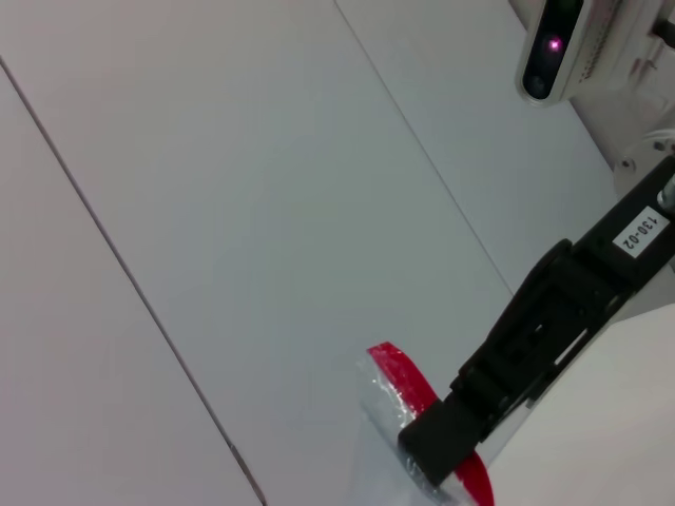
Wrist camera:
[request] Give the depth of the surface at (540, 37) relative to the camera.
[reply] Estimated at 37.5cm.
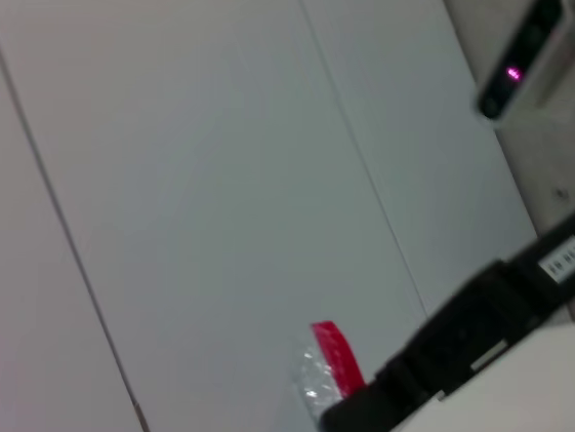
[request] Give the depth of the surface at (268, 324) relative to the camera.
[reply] Estimated at 51.3cm.
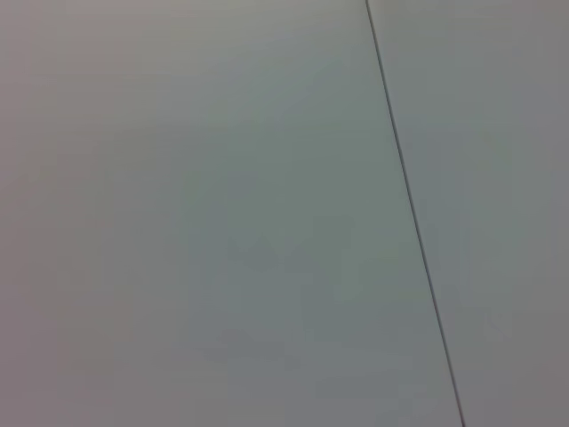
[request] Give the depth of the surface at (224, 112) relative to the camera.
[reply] Estimated at 46.3cm.
